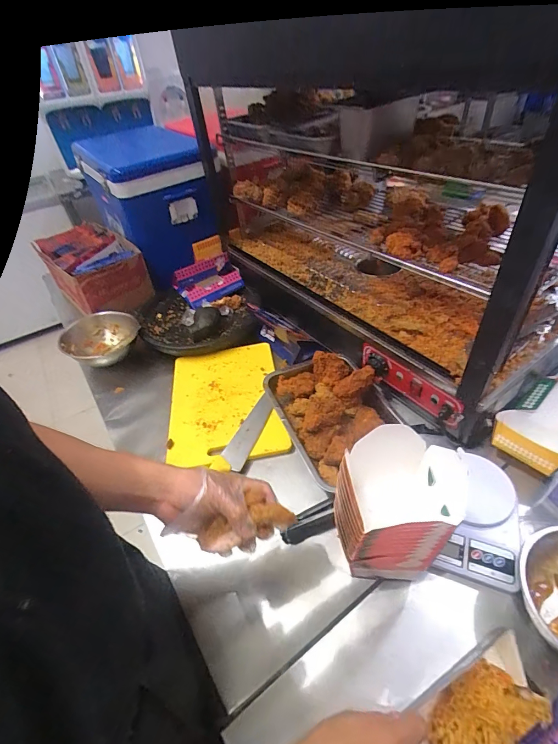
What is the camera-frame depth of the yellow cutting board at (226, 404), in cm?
80.8
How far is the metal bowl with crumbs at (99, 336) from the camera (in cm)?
94.3
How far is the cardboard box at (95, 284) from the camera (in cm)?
108.2
